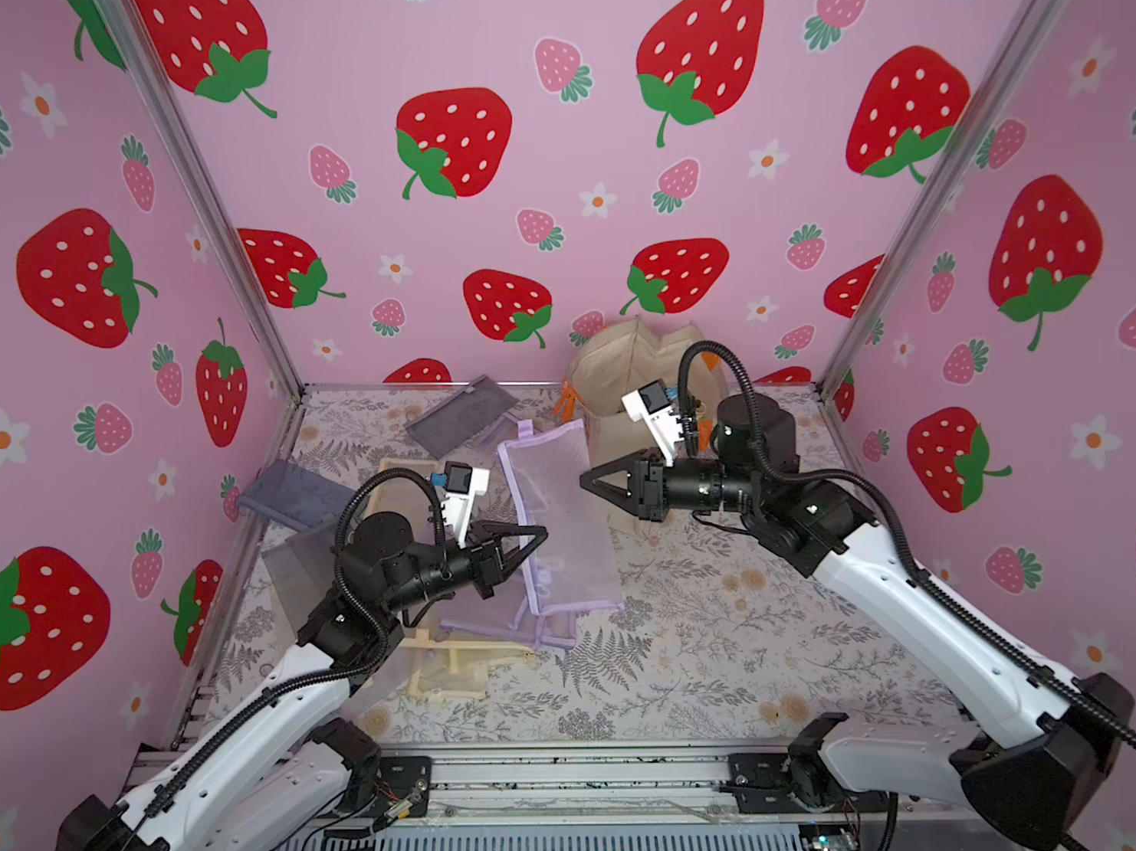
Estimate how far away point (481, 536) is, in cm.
61.4
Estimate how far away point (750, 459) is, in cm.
54.1
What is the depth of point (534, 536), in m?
0.671
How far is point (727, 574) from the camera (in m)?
0.959
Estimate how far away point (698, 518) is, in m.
0.623
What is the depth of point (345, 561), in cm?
53.5
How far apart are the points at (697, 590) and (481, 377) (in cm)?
64.1
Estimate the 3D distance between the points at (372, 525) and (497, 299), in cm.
67.3
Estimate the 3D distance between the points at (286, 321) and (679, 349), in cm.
78.0
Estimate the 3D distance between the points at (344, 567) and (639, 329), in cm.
69.3
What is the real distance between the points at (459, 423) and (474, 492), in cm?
57.6
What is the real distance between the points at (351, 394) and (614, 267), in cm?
61.9
